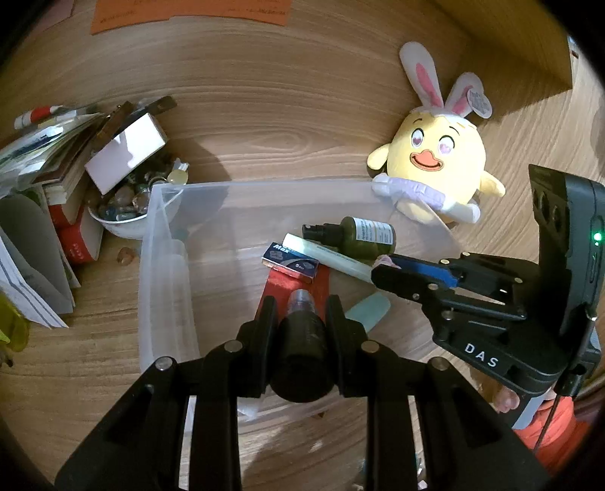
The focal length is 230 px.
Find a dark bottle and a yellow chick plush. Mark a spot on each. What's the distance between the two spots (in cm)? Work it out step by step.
Dark bottle: pixel (358, 237), depth ≈ 21.5 cm
Yellow chick plush: pixel (438, 148), depth ≈ 24.8 cm
Gap across the image ≈ 17.2 cm
Depth gap = 24.8 - 21.5 = 3.3 cm
Straight-line distance = √(gap across the image² + depth gap²) = √(17.2² + 3.3²) = 17.5 cm
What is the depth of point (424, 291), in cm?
12.7
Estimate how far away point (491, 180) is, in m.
0.228
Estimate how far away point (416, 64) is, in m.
0.225
